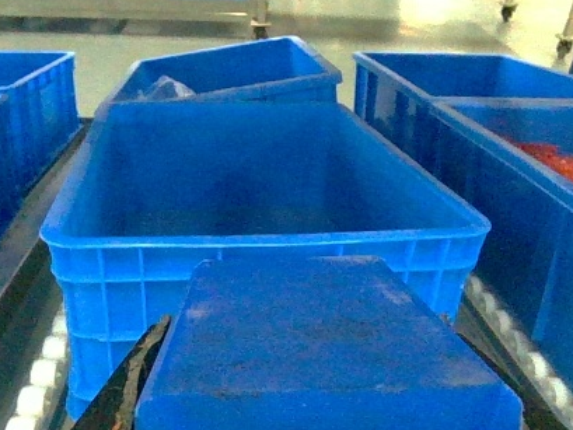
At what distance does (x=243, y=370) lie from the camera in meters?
0.068

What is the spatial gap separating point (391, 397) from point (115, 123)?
72.0 cm

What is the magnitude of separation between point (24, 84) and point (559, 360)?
2.632 feet

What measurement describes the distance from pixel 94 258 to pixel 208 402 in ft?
1.073

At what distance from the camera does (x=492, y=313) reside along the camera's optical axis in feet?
1.963

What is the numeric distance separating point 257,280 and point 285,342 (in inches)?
0.95

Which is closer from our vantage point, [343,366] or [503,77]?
[343,366]

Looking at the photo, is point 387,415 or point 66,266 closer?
point 387,415

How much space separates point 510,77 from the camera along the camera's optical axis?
1228mm

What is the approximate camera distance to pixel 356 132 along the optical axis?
0.692 m

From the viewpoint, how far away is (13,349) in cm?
52.1

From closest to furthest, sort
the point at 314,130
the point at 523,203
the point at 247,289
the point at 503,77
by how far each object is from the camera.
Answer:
1. the point at 247,289
2. the point at 523,203
3. the point at 314,130
4. the point at 503,77

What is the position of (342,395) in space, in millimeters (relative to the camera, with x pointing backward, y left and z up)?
(-64, -6, -20)

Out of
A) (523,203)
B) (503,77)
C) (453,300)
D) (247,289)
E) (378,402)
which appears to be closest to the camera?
(378,402)

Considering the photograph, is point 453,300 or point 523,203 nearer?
point 453,300

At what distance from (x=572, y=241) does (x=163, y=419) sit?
50.2 centimetres

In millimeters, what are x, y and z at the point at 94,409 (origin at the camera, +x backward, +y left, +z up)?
(-69, 24, -25)

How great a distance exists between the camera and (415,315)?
8.7cm

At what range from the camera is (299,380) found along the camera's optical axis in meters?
0.066

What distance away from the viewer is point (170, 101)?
2.477 feet

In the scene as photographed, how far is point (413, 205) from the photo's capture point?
1.731 ft

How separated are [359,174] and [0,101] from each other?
1.551ft

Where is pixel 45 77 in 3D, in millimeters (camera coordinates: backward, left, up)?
(-966, 419, 239)
